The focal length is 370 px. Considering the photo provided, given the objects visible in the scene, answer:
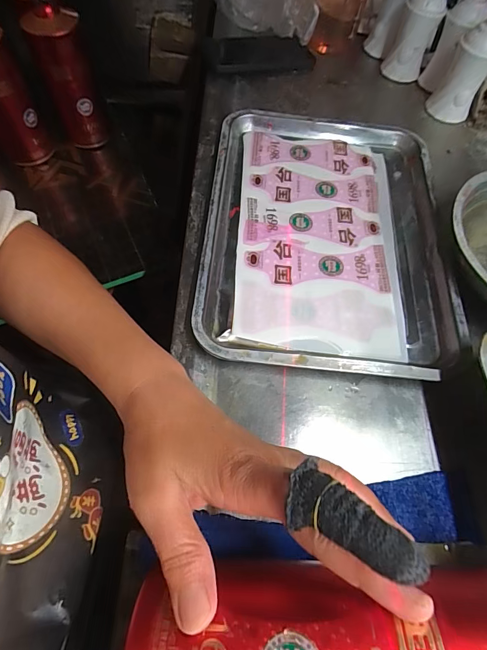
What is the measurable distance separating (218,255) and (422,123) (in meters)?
0.406

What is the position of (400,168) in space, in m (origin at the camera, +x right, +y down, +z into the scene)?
(0.197, -0.196, 0.470)

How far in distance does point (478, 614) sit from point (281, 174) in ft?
1.408

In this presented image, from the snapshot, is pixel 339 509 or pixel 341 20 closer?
pixel 339 509

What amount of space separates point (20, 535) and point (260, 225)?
342 mm

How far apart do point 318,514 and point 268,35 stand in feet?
2.305

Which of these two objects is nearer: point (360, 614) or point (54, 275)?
point (360, 614)

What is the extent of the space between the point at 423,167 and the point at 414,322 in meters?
0.216

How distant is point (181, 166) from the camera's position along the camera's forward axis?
1.249 m

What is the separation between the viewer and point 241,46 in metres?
0.632

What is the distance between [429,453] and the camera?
31.1cm

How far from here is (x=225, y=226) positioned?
40.1 cm

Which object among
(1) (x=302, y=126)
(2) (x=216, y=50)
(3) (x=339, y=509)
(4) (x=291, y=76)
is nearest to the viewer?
(3) (x=339, y=509)

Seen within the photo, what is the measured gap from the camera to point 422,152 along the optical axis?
465 millimetres

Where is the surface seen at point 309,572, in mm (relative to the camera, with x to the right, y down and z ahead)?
(33, 125, 181)

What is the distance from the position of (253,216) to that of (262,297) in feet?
0.354

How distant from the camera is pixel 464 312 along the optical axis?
1.204ft

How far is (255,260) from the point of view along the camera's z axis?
0.388 m

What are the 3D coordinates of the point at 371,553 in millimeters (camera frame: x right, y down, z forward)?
(47, 84, 133)

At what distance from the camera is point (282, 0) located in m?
0.554

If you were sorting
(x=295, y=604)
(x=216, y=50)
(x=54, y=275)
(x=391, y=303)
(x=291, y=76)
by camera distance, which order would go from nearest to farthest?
(x=295, y=604)
(x=54, y=275)
(x=391, y=303)
(x=291, y=76)
(x=216, y=50)

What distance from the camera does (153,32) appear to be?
76.2 centimetres

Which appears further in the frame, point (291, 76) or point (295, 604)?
point (291, 76)
